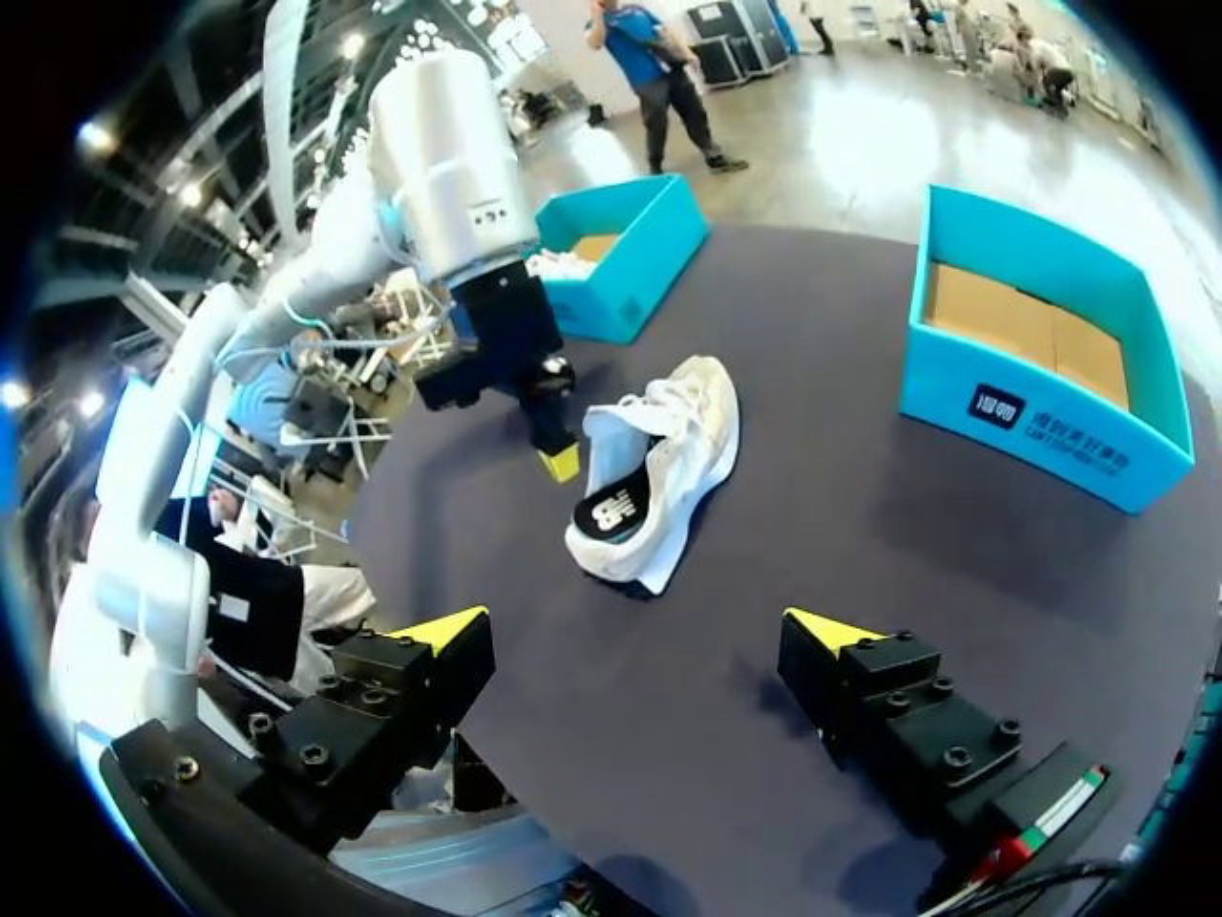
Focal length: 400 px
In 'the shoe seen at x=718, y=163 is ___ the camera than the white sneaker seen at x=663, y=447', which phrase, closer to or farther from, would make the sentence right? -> Farther from
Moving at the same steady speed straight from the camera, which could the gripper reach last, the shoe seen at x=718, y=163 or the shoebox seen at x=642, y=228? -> The shoe
